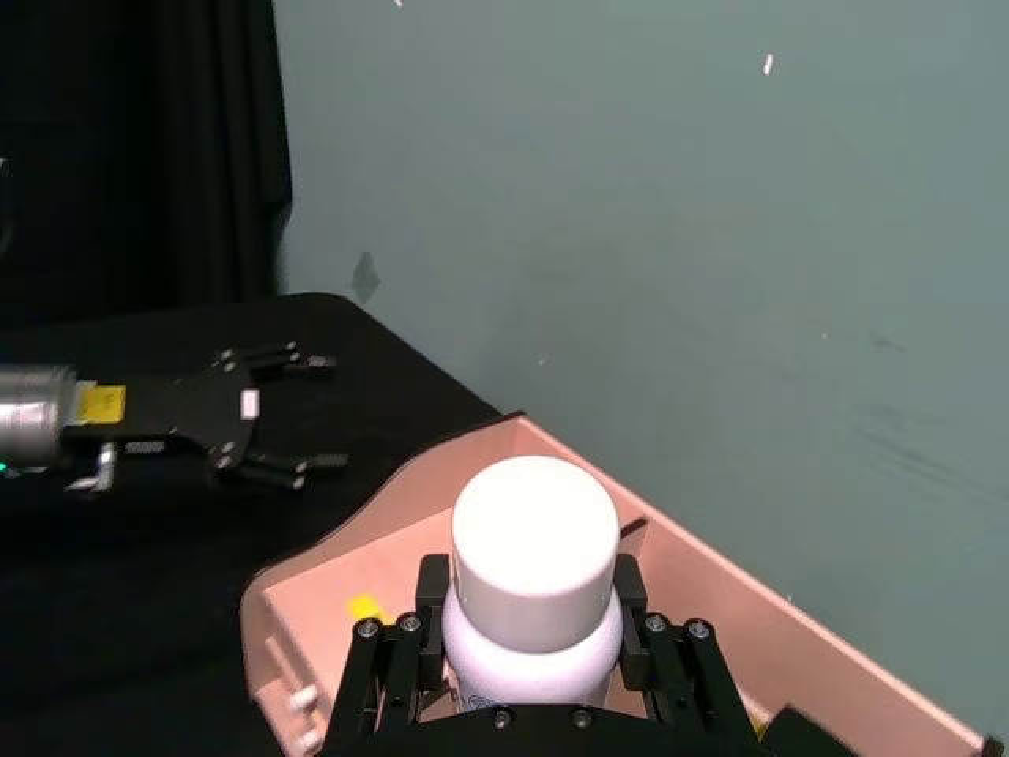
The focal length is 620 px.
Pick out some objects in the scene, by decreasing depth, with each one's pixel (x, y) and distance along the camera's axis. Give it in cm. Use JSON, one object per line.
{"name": "black curtain", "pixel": [144, 144], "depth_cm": 86.6}
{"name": "pink plastic bin", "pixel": [298, 614], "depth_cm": 30.9}

